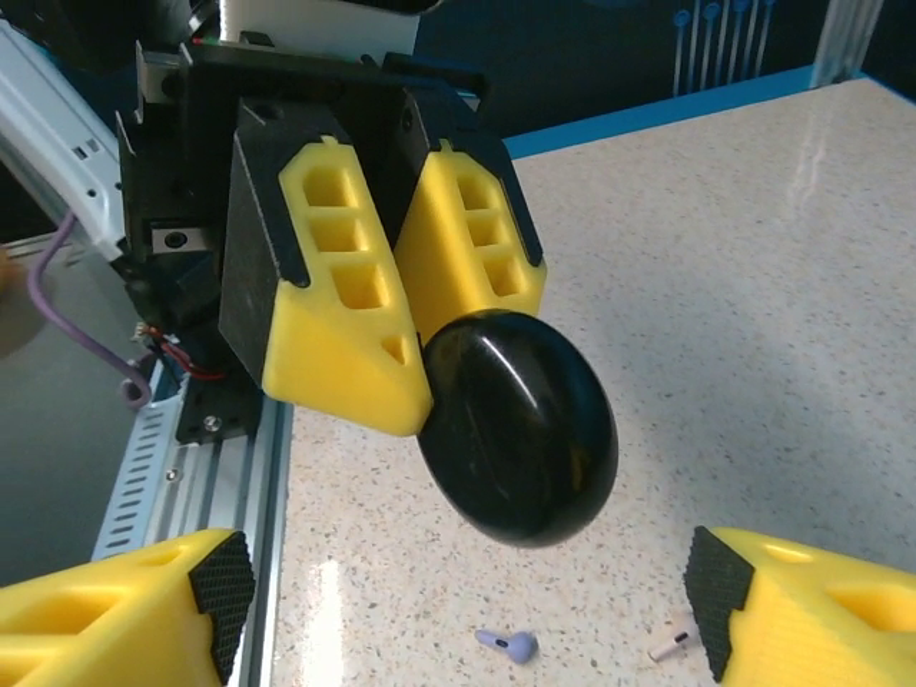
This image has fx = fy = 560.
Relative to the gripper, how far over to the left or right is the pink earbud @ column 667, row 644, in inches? 4.4in to the right
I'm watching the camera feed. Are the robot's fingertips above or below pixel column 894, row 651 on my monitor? above
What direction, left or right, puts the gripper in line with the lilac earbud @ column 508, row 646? right
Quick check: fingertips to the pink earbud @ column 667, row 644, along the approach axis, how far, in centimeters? around 13.4cm
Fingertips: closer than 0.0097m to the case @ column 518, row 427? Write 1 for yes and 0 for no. 0
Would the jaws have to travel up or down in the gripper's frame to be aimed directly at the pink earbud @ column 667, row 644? down
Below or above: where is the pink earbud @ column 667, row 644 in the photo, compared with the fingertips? below
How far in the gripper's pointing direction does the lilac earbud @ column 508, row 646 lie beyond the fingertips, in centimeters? around 14.0cm
